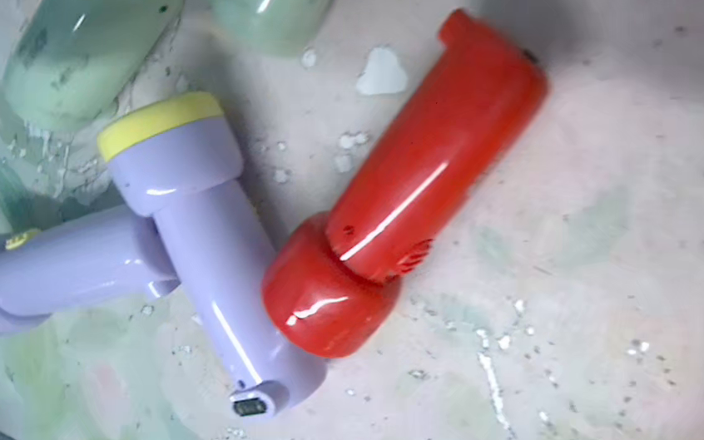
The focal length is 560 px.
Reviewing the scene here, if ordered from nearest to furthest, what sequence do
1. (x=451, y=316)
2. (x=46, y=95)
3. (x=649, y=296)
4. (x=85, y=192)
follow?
(x=649, y=296), (x=451, y=316), (x=46, y=95), (x=85, y=192)

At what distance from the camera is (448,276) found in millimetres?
222

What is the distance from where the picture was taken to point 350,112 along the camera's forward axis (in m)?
0.227

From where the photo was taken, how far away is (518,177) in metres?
0.200

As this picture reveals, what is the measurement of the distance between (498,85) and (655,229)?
76mm

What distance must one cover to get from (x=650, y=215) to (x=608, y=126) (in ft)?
0.106

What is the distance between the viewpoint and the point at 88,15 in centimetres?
22.5

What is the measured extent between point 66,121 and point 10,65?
2.7 centimetres

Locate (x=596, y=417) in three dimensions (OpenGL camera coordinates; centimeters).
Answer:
(9.5, -7.1, -20.5)

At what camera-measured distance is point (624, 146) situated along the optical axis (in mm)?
179

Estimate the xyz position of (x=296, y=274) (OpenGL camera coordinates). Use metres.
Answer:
(-0.017, -0.018, -0.204)

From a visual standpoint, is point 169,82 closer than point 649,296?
No

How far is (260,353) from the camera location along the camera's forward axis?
225 millimetres

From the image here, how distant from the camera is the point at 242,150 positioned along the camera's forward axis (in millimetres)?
255

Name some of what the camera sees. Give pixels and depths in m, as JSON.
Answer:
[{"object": "floral mat", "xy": [560, 427], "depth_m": 0.213}]

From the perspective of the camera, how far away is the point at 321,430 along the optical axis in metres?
0.269

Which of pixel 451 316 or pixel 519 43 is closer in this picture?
pixel 519 43

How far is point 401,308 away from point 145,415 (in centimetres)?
16.5
